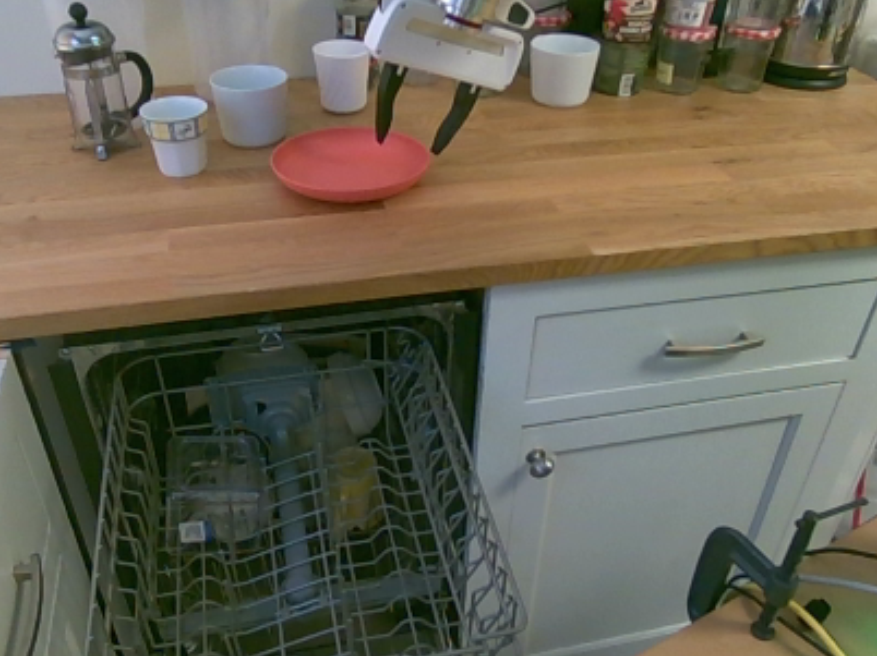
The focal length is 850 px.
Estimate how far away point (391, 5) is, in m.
0.94
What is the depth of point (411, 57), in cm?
98.6
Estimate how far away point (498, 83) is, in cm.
105.6
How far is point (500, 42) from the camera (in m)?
1.02
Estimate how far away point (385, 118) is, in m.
1.03
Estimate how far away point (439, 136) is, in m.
1.09
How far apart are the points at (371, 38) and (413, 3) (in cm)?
5.9
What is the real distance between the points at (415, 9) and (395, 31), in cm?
3.1
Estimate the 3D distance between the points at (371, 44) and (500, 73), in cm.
17.8
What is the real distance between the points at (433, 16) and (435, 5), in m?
0.01
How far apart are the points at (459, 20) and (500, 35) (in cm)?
6.6
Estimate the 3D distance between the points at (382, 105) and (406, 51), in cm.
7.5
